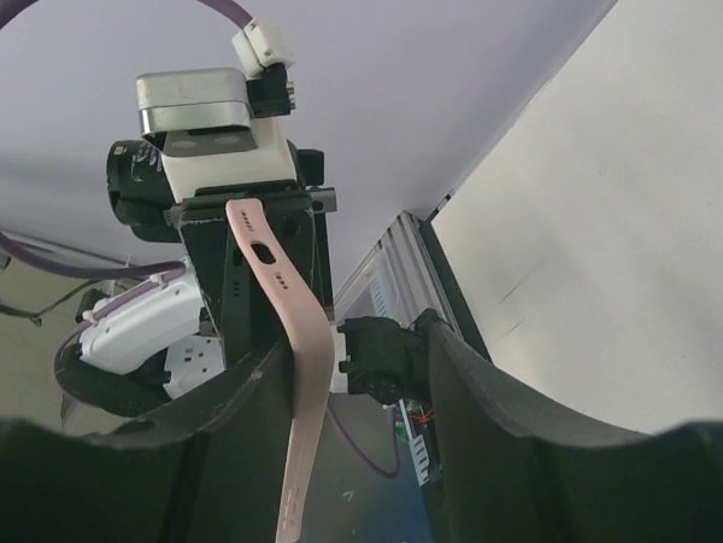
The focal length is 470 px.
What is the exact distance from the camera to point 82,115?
0.610m

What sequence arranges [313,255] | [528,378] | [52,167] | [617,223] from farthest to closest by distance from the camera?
[52,167]
[528,378]
[617,223]
[313,255]

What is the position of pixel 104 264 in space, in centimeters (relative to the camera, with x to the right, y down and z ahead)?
(-41.1, -1.0, 75.3)

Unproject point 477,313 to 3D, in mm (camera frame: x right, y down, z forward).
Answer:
(145, 52, 582)

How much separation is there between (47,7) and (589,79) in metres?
0.617

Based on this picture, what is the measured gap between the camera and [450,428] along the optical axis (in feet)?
0.360

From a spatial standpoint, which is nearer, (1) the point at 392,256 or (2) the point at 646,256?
(2) the point at 646,256

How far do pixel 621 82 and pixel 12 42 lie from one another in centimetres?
68.3

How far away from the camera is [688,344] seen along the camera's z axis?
0.368 meters

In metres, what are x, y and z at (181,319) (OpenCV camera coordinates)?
(-0.153, 0.040, 0.399)

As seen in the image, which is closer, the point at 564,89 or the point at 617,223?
the point at 617,223

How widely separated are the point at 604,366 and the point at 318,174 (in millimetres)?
308

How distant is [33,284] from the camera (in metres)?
0.721

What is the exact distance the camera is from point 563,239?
50.5cm

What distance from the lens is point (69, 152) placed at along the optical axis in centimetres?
64.1

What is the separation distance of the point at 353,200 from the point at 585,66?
378 mm

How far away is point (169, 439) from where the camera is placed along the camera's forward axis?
0.209 feet

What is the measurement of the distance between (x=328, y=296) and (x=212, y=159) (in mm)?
105

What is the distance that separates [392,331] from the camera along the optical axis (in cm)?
52.6

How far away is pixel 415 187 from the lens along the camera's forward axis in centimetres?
77.7

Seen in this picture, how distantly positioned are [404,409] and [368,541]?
17.8 cm

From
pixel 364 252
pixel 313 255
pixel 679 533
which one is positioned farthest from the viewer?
pixel 364 252

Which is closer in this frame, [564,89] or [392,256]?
[564,89]
